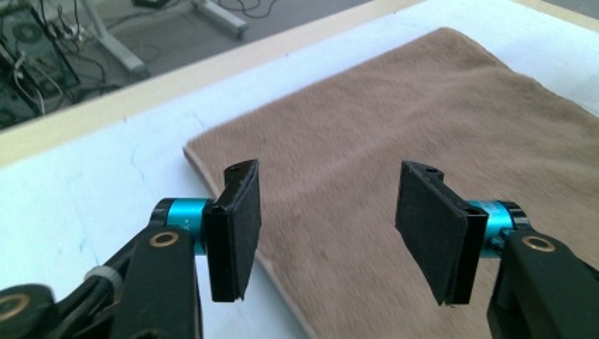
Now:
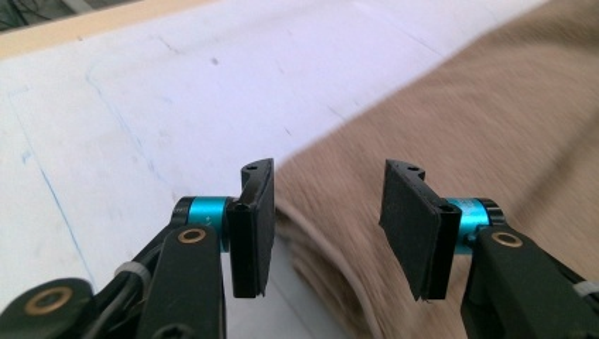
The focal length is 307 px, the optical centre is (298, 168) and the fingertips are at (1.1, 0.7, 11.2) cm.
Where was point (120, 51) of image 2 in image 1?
[160, 130]
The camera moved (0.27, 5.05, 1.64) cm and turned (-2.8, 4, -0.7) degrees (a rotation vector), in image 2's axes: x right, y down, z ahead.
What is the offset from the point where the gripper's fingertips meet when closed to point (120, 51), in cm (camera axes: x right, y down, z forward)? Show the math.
Match in image 1: (160, 130)
Lens distortion: small
Without the rotation = (160, 130) rotated by (2.8, -4, 0.7) degrees = (133, 111)
Parallax in y = 111 − 51 = 60 px
Pixels from centre = 111 − 168 = -57 px
Depth = (focal length × move down − pixels from centre × move ahead) / parallax = (307 × 5.05 − (-57) × 1.64) / 60 = (1550.35 − (-93.48)) / 60 = 1643.83 / 60 = 27.4 cm
Right of the camera ≈ -16.1 cm
Down from the camera ≈ -10.5 cm
From the fingertips = (right, down, depth) − fingertips = (-16.1, -10.5, 27.4) − (1.1, 0.7, 11.2) = (-17.2, -11.2, 16.2) cm
Would closing now pinch that exact spot? no
